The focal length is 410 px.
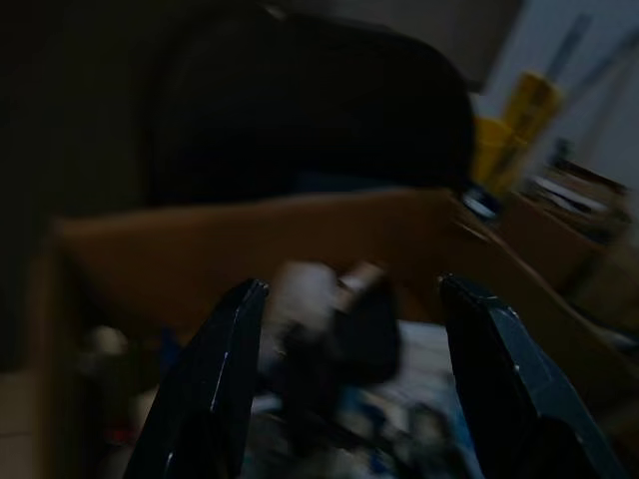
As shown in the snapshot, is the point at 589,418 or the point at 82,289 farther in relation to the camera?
the point at 82,289

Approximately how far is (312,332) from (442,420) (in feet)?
0.56

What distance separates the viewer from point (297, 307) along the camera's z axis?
1.416ft

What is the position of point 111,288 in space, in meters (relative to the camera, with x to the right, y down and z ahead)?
(-0.193, 0.049, 0.368)

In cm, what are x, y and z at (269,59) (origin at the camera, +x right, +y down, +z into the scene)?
(-5.6, -18.3, 41.9)

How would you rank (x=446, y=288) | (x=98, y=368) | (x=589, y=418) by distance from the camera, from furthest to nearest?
(x=98, y=368), (x=446, y=288), (x=589, y=418)

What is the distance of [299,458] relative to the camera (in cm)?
36.5

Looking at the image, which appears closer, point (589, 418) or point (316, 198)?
point (589, 418)

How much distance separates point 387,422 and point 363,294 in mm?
143

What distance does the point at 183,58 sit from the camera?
39.5 centimetres

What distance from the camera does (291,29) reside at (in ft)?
1.36

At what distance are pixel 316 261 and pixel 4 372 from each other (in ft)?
2.39

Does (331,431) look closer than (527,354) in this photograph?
No

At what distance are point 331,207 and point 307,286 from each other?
9.0 cm

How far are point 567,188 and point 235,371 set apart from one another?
1.23 metres

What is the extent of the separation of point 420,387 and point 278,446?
0.16m

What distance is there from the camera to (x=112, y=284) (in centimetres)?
36.5

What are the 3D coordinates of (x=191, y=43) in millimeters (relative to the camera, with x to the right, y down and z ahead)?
(-128, -188, 393)

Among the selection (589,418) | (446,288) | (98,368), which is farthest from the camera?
(98,368)

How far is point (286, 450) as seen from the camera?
0.36 metres

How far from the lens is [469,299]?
0.298 feet

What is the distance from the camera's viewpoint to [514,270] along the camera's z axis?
467mm

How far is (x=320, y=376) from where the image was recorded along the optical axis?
0.36 metres
